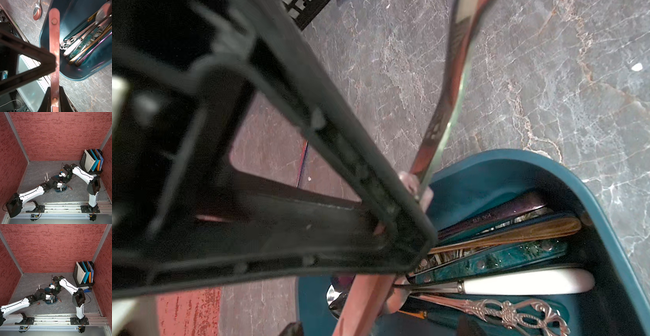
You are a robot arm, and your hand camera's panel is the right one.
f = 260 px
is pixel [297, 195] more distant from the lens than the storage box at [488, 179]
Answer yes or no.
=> No
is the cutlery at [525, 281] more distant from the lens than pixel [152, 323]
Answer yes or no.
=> Yes
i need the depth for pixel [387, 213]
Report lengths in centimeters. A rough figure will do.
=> Depth: 7 cm.
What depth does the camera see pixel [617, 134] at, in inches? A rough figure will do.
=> Roughly 7 in from the viewpoint.
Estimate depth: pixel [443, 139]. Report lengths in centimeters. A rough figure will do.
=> Roughly 7 cm.
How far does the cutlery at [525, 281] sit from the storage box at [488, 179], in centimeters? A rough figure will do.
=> Around 7 cm.
